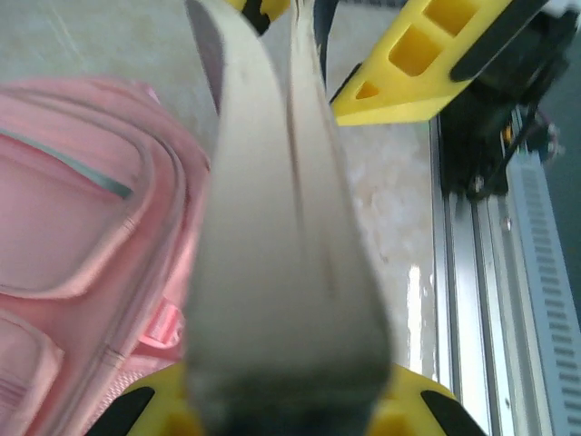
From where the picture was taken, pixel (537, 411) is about 289 millimetres away.
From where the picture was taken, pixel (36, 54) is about 495 millimetres away.
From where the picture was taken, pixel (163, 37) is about 516 millimetres away.
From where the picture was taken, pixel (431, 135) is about 433 millimetres away.
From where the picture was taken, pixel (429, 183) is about 398 millimetres away.
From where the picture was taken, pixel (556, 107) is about 463 millimetres away.
